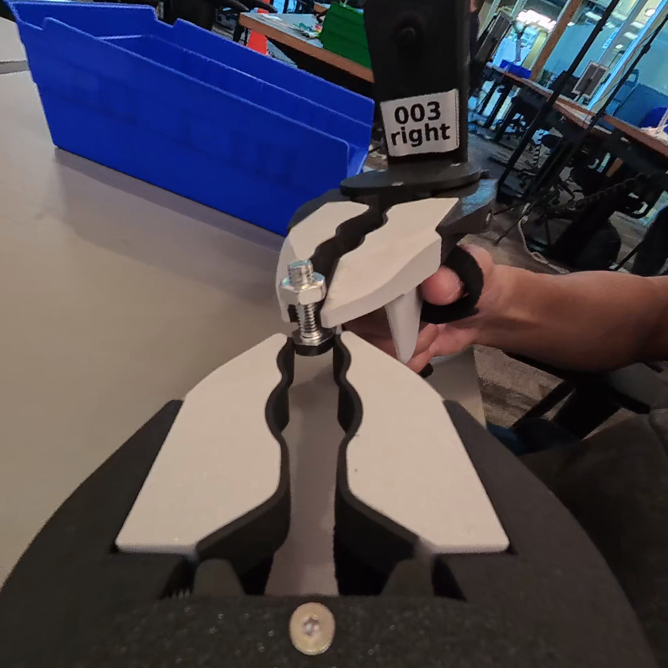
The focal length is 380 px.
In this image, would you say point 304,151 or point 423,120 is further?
point 304,151

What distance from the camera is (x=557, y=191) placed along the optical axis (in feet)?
10.75

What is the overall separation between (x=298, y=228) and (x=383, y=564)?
0.456ft

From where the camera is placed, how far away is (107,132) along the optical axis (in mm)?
344

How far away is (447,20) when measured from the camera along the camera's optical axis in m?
0.18

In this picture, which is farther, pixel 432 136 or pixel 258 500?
pixel 432 136

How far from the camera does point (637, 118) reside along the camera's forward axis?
2666mm

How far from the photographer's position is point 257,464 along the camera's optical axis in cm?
7.4

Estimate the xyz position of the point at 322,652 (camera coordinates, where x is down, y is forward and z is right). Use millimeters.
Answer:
(40, 44, -2)

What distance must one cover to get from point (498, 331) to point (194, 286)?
24.4 centimetres

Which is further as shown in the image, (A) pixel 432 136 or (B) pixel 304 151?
(B) pixel 304 151

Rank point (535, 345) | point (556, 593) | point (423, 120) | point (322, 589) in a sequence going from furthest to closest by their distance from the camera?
point (535, 345), point (423, 120), point (322, 589), point (556, 593)

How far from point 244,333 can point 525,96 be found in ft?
16.63

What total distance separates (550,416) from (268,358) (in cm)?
85.1

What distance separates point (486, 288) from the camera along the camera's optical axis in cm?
23.9

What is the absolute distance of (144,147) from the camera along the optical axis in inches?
13.68

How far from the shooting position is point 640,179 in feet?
6.69

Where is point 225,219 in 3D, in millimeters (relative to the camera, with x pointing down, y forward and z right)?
(-108, 371, -106)

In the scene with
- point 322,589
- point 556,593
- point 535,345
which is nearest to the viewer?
point 556,593

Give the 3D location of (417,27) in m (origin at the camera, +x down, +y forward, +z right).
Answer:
(-0.134, 0.182, 0.036)

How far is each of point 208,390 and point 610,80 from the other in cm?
642.9

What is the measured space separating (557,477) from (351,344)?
290 mm

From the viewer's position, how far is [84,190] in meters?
0.33
